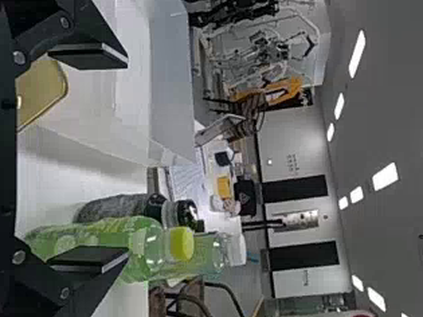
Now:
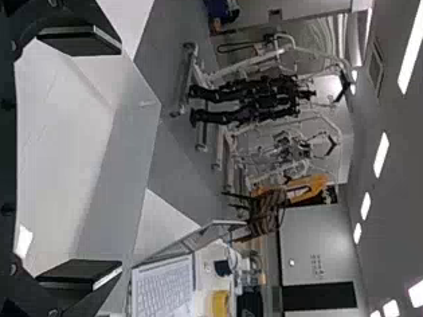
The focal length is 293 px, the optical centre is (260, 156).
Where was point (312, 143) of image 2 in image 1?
[290, 43]
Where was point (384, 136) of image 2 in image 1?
[361, 34]
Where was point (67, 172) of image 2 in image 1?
[135, 75]
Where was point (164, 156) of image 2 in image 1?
hidden
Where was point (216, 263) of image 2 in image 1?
[217, 155]
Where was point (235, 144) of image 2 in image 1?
[211, 47]
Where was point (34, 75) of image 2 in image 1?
out of view
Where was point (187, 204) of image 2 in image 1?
hidden
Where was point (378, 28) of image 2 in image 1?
out of view
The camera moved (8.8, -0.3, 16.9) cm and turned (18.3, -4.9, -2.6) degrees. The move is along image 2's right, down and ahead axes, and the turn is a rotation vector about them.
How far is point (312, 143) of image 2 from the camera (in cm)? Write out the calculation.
In image 1: (290, 43)
Lens distortion: small
With the camera's turn undone = (290, 43) rotated by (-18.3, 4.9, 2.6) degrees = (316, 143)
Shift in x = 316 - 312 = 4 px, too small to triangulate
Depth by eye ≈ 404.4 cm
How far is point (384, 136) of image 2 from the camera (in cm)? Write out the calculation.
In image 1: (361, 34)
Lens distortion: small
With the camera's turn undone = (361, 34) rotated by (-18.3, 4.9, 2.6) degrees = (385, 137)
Shift in x = 385 - 384 = 1 px, too small to triangulate
Depth by eye ≈ 471.6 cm
